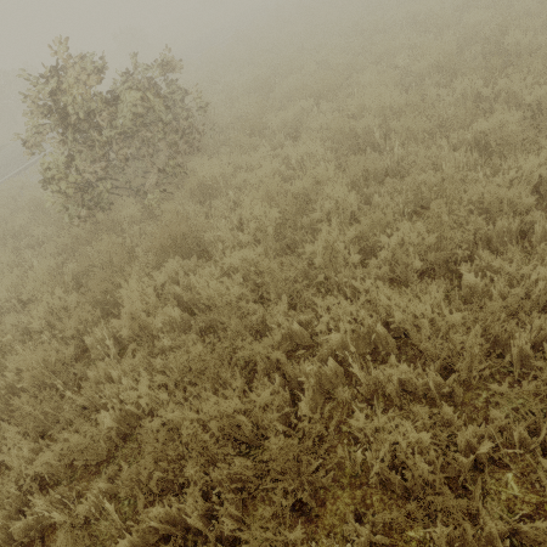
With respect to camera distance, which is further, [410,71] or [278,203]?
[410,71]

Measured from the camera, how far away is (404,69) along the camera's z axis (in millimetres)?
8427

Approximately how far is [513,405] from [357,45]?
10772mm

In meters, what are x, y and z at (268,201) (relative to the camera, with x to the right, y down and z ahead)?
(-0.10, -1.01, 5.52)

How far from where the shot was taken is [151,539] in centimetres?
273

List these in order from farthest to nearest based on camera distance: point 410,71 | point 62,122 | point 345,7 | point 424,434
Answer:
1. point 345,7
2. point 410,71
3. point 62,122
4. point 424,434

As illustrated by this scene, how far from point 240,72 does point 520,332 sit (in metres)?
13.8

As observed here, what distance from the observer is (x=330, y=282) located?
13.4 feet

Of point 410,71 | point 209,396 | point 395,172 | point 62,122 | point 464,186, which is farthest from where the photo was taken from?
point 410,71

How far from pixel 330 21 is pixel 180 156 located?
1155 centimetres

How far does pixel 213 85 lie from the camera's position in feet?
42.3

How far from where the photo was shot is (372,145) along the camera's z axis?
6.47 meters

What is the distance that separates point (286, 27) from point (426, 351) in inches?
733

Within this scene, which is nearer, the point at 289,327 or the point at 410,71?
the point at 289,327

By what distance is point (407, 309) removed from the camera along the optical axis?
3.22m

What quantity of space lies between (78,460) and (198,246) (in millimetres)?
3361

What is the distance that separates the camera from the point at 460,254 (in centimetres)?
374

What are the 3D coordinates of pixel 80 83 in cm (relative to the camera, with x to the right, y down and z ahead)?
(-317, -311, 615)

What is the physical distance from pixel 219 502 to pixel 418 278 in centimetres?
277

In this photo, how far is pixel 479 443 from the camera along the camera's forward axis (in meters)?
2.70

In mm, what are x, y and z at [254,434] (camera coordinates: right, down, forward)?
(-160, 1267, 3026)

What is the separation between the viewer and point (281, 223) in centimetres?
507

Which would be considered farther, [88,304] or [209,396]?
[88,304]
